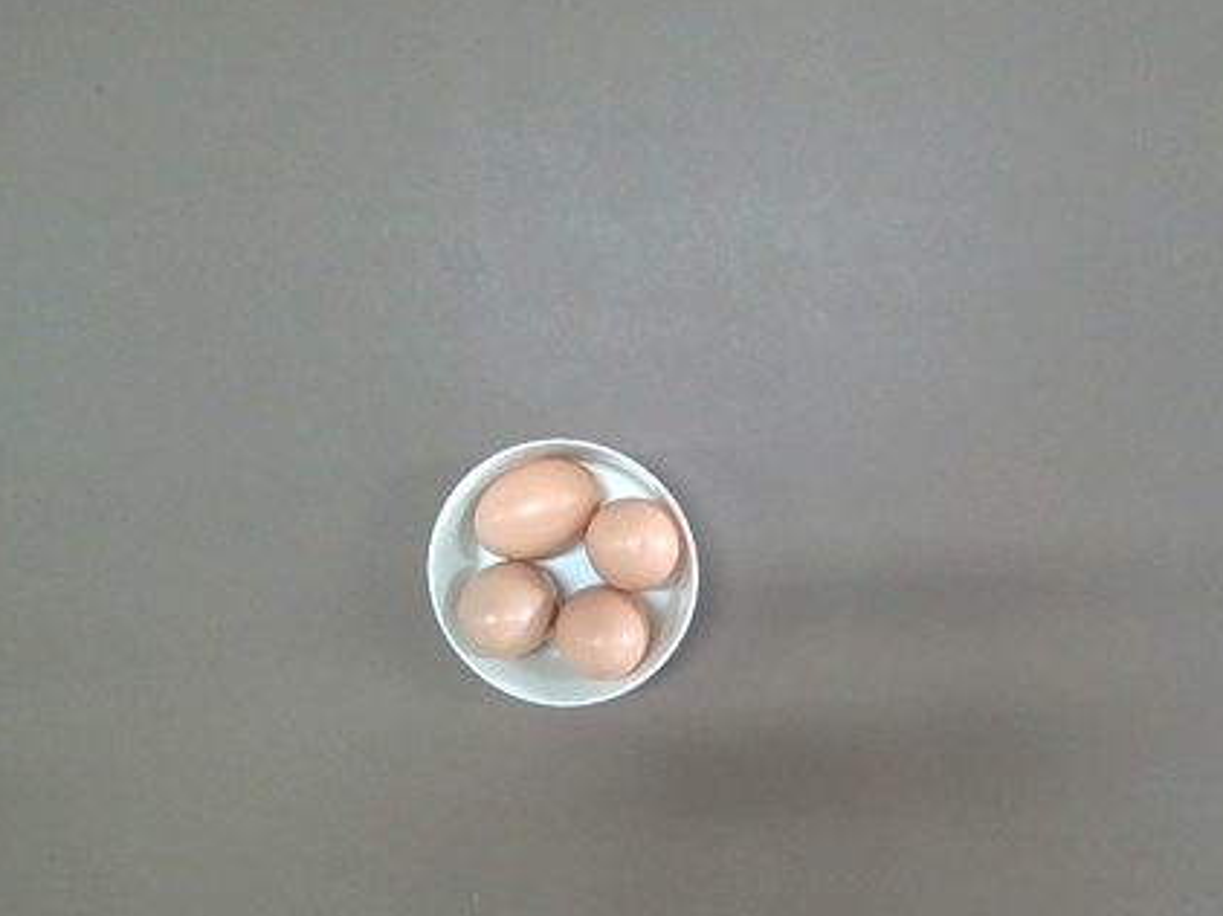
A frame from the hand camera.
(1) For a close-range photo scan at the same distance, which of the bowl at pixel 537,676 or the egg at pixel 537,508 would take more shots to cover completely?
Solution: the bowl
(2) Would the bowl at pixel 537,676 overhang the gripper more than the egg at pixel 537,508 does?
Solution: yes
